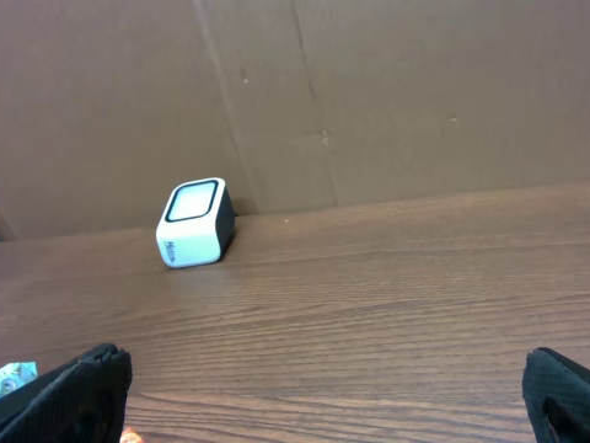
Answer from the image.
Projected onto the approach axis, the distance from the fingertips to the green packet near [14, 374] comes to 0.204 m.
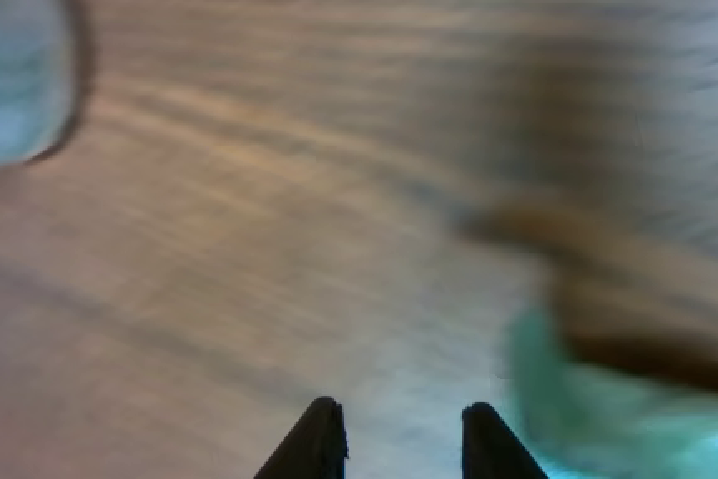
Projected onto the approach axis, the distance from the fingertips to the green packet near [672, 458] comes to 0.018 m.
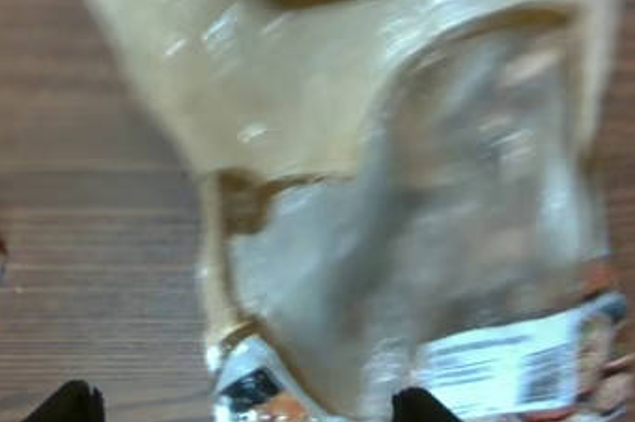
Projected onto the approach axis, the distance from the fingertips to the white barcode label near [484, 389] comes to 0.084 m.
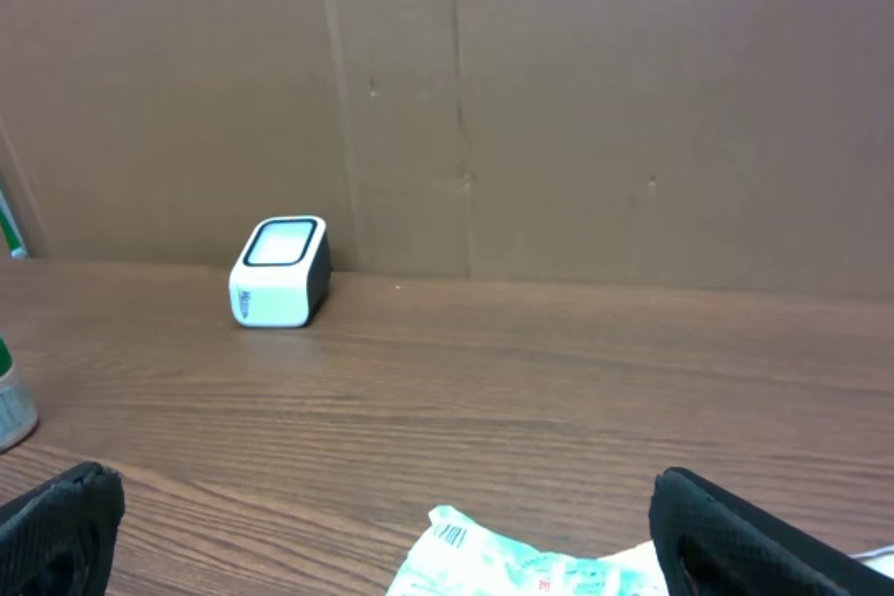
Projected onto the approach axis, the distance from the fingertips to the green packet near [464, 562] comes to 0.118 m.
